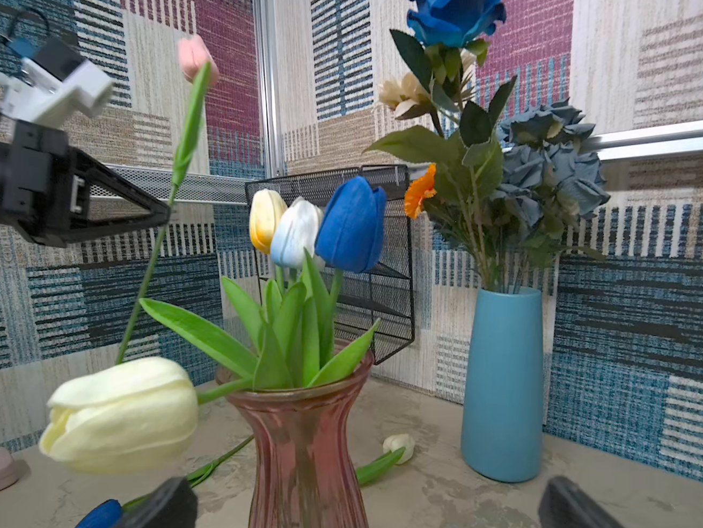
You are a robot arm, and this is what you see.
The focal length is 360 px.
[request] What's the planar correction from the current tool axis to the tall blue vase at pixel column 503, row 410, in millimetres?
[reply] right 163 mm, then down 216 mm
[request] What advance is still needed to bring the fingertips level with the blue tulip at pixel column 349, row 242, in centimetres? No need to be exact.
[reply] ~11 cm
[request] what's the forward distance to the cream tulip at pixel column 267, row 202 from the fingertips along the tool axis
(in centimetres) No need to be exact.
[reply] ~21 cm
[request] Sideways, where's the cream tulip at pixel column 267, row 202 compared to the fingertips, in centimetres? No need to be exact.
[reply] left 7 cm
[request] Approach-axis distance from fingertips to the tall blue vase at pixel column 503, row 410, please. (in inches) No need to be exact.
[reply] ~10 in
